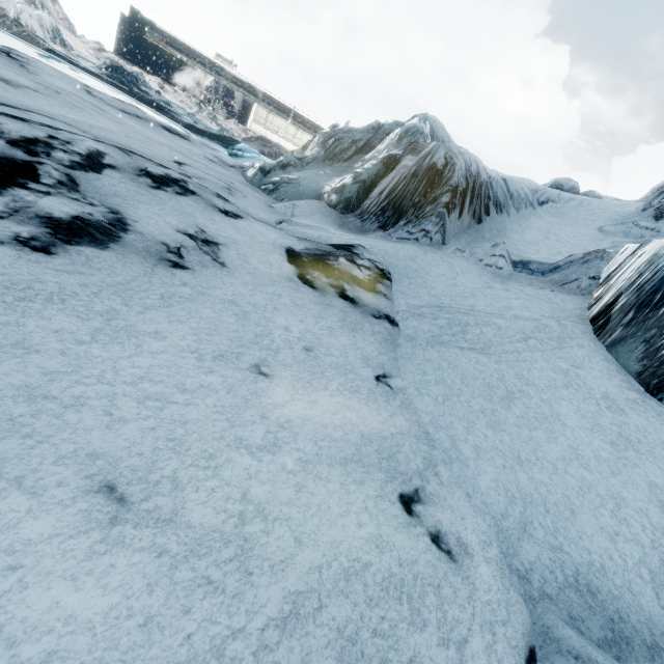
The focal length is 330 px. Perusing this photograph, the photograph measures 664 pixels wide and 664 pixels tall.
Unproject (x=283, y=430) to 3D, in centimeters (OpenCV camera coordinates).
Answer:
(-29, 59, 200)

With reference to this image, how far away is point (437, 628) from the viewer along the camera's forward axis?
1384 millimetres

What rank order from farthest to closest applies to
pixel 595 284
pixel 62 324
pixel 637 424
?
pixel 595 284, pixel 637 424, pixel 62 324

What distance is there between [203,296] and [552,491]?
3.03 metres

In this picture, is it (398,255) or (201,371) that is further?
(398,255)

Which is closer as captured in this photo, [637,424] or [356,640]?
[356,640]

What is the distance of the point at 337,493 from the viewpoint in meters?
1.78

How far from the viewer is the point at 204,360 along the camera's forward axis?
2209mm

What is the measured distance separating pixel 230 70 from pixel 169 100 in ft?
36.4

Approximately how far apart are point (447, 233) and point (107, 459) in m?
7.42

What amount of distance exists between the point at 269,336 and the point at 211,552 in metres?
1.73

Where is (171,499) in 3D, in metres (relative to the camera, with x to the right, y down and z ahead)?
(-0.66, 0.69, 1.37)

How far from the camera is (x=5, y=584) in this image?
954mm

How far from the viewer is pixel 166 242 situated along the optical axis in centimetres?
312

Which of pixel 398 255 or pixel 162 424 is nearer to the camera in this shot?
pixel 162 424

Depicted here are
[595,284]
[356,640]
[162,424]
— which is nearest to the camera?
[356,640]

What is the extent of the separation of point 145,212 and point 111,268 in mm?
1153

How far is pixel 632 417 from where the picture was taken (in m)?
3.19

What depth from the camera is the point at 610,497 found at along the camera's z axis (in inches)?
93.3

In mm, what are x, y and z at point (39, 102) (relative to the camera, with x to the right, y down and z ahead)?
(-5879, -4626, 6684)

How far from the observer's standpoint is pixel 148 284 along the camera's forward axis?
2.56 metres

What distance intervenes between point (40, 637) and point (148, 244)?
8.89 feet

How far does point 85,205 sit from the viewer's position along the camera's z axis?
110 inches
